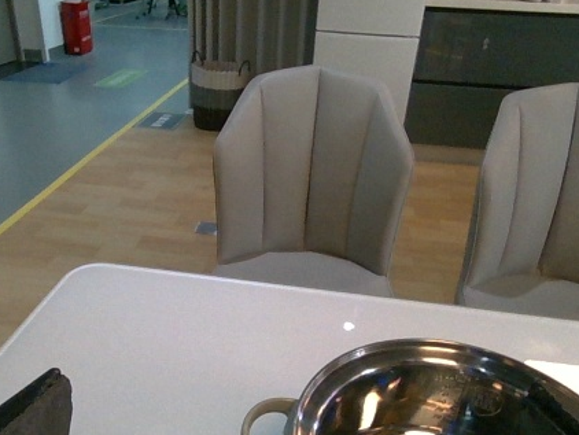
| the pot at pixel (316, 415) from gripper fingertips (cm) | 31.3 |
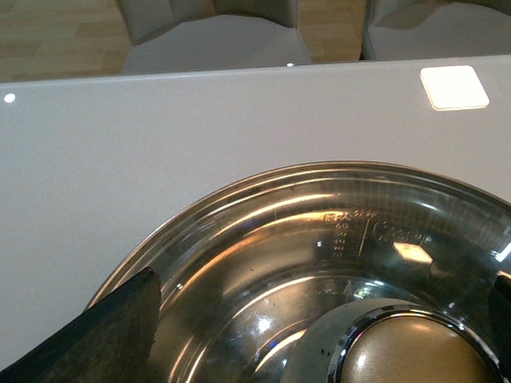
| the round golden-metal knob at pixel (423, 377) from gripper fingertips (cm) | 3.1 |
